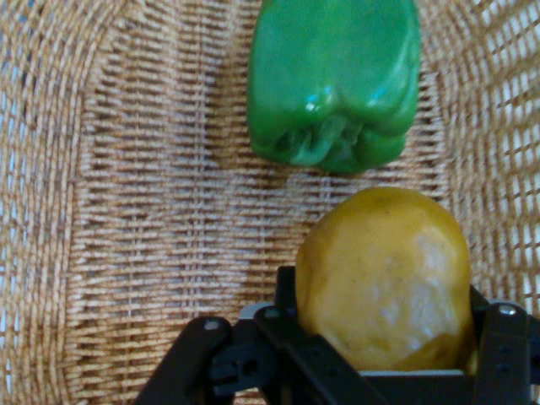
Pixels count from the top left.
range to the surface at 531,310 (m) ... 0.22
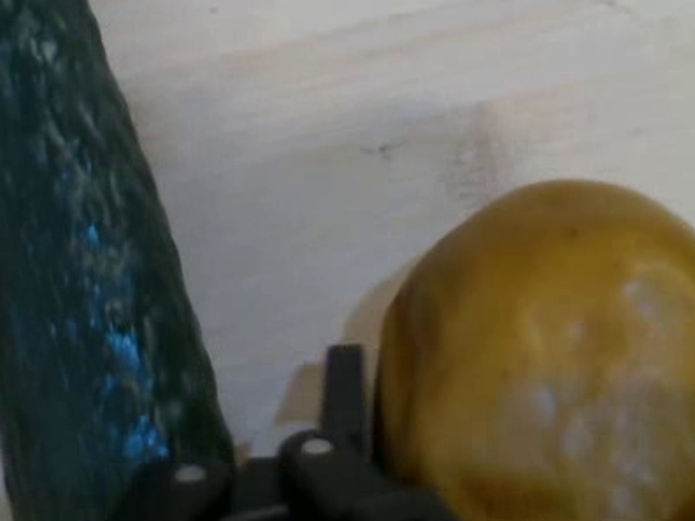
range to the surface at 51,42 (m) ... 0.19
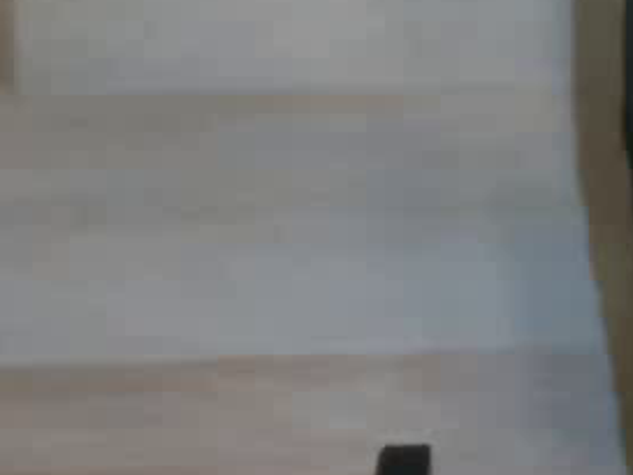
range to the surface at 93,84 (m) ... 0.25
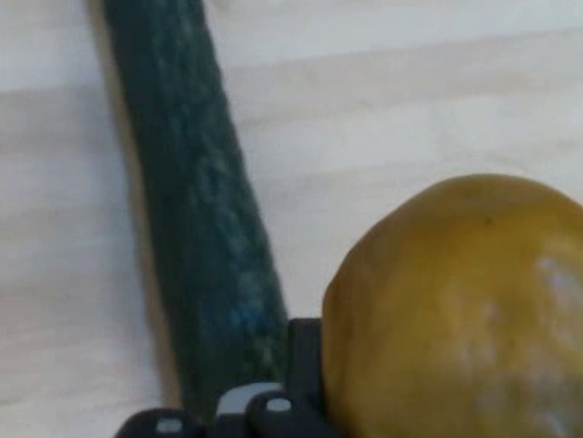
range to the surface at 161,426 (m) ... 0.13
